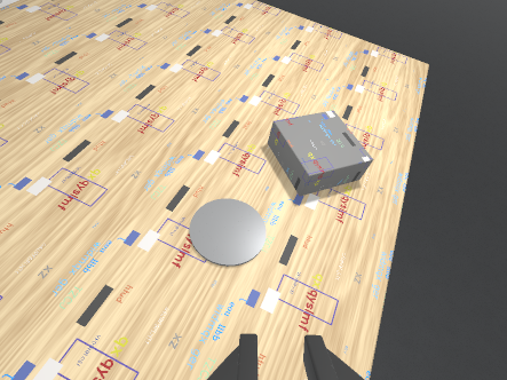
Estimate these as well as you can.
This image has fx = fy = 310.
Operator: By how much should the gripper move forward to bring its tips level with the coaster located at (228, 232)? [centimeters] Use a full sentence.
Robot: Along the tool axis, the coaster located at (228, 232) sits beyond the tool tip by 26.1 cm.
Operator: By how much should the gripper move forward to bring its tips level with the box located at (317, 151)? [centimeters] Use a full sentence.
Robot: Along the tool axis, the box located at (317, 151) sits beyond the tool tip by 32.3 cm.
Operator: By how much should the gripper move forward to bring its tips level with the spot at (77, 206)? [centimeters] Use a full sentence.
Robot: Along the tool axis, the spot at (77, 206) sits beyond the tool tip by 25.9 cm.
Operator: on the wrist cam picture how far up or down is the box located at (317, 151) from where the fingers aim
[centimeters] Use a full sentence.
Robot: Viewed through the wrist-mounted camera, the box located at (317, 151) is displaced vertically from the gripper's boresight by 7.0 cm up.
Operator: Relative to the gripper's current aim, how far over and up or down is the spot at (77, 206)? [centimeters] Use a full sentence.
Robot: For the TCP to aim directly at the spot at (77, 206), the required in-plane correction is 21.5 cm to the left and 0.6 cm up.
